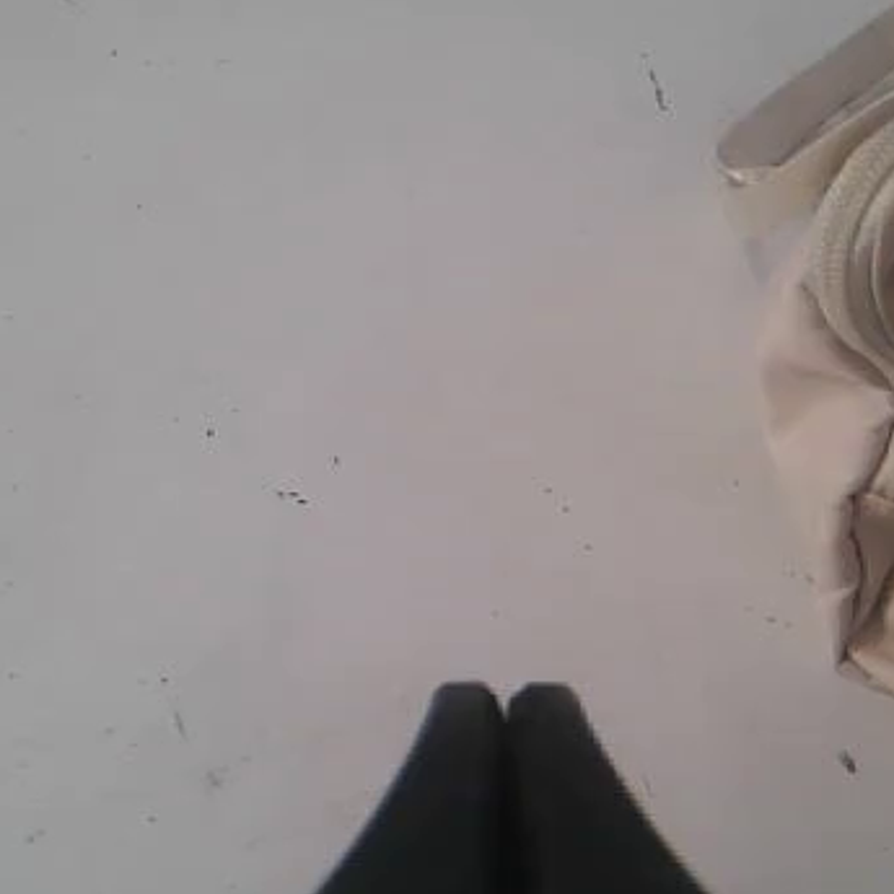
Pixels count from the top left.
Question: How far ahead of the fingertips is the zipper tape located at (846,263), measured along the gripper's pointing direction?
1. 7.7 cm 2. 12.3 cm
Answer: 2. 12.3 cm

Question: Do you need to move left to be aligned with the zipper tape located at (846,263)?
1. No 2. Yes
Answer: 1. No

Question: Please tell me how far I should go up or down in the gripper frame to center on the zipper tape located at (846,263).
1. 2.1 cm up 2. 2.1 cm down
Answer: 1. 2.1 cm up

